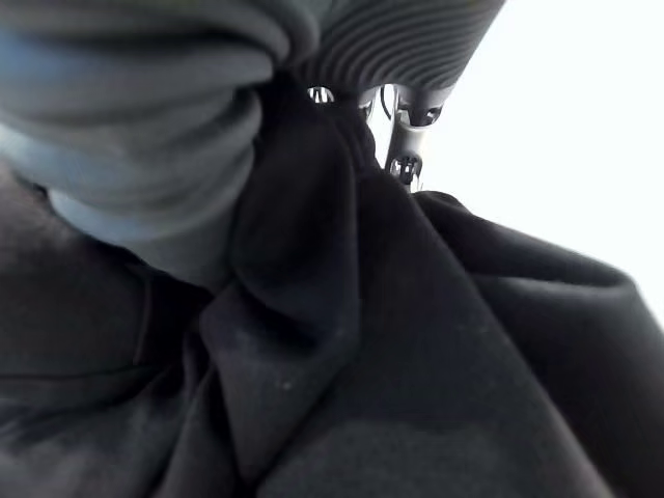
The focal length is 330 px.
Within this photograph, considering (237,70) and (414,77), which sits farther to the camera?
(414,77)

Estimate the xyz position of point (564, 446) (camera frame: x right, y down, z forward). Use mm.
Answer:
(36, 26, 46)

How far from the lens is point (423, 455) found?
4.7 cm

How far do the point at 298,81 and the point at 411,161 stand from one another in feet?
0.286

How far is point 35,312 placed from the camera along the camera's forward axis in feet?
0.211

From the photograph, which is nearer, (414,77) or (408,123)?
(414,77)

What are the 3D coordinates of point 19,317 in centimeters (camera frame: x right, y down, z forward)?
(-6.0, 1.1, 6.5)

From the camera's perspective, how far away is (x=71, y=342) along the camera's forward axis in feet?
0.216

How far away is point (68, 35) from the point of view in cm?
3.3

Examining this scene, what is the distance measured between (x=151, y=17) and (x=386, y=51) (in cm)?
4.8

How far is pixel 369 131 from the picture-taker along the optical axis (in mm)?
85

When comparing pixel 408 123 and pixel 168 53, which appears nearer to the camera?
pixel 168 53

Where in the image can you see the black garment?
[415,341]

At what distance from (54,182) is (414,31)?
0.222 feet

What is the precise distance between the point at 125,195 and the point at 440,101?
8.0cm

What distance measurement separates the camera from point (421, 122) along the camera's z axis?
10.8 cm

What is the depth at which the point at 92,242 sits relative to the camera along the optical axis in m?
0.067

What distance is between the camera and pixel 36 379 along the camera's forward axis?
0.065 meters
